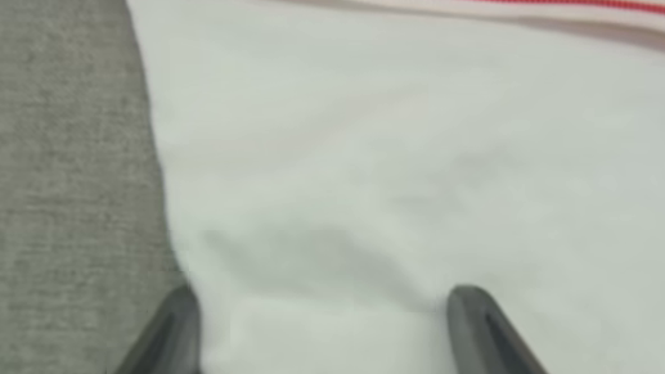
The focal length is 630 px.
Which is at less depth: the spot at pixel column 134, row 170 or the spot at pixel column 88, row 359?

The spot at pixel column 88, row 359

Which is at less depth: the spot at pixel column 245, row 303 or the spot at pixel column 53, row 23?

The spot at pixel column 245, row 303

Camera distance of the spot at pixel column 305, row 133? A rough figure will do.

12 centimeters

Report the depth value at the spot at pixel column 344, row 142. A rough figure will do.

12 centimeters

